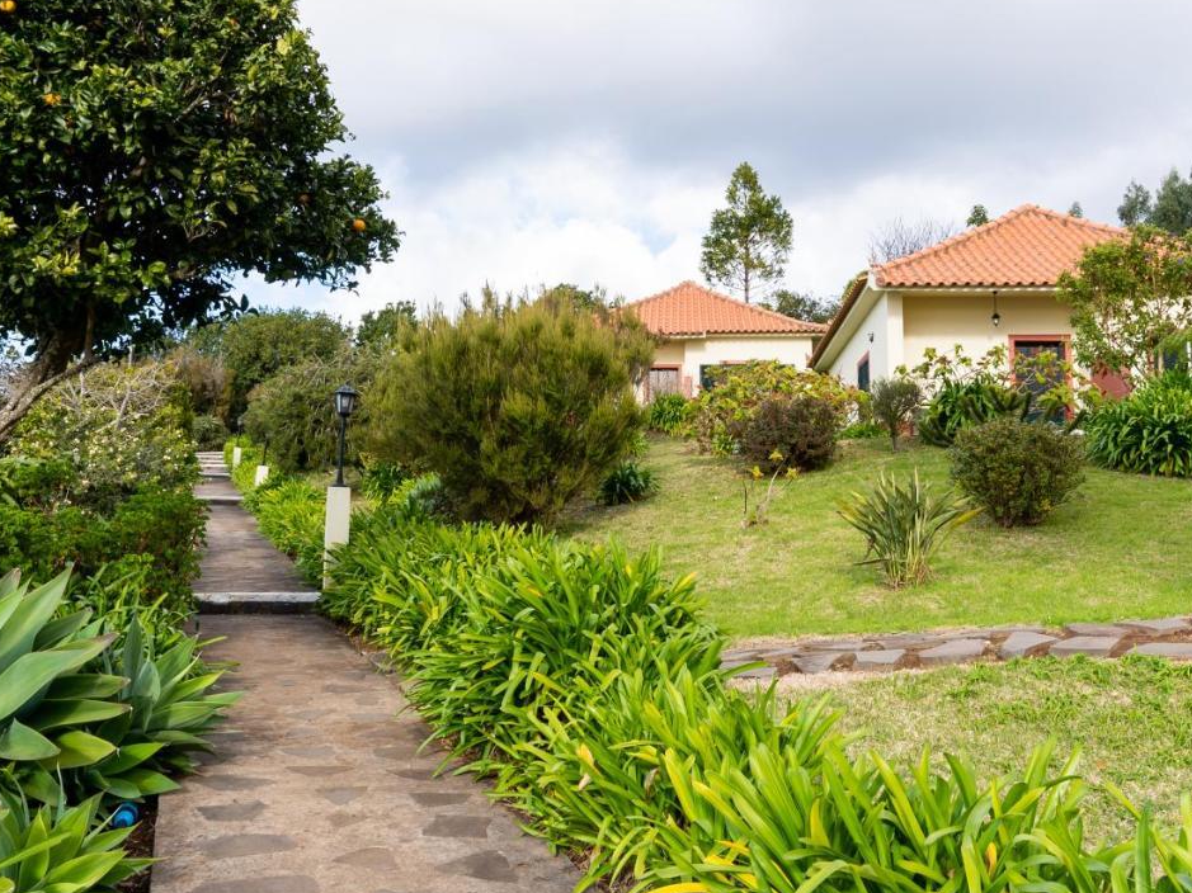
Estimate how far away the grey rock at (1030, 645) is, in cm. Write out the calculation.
Edges: (999, 647), (1055, 638)
Real span ~ 35.7 cm
Span in pixels = sqrt((1055 - 999)**2 + (647 - 638)**2) = 57 px
Focal length ~ 1000 px
Depth = focal length * real span / span in pixels = 1000 * 35.7 / 57 = 626.3 cm
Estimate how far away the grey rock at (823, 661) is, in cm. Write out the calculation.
Edges: (792, 659), (855, 654)
Real span ~ 39.7 cm
Span in pixels = sqrt((855 - 792)**2 + (659 - 654)**2) = 63 px
Depth = focal length * real span / span in pixels = 1000 * 39.7 / 63 = 630.2 cm
